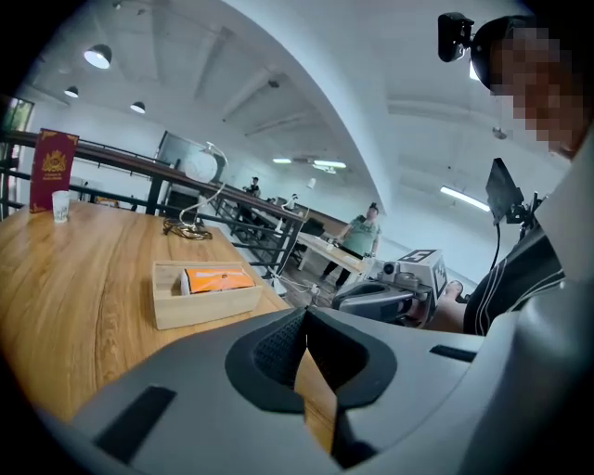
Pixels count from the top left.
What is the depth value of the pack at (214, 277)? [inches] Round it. Roughly 11 inches.
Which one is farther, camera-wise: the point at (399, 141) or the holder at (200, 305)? The point at (399, 141) is the more distant one.
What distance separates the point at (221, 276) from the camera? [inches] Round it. Depth: 12 inches.
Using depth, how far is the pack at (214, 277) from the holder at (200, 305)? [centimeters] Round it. About 7 centimeters apart.
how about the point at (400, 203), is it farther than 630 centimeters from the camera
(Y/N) N.
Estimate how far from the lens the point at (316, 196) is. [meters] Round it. Looks like 5.82 meters.
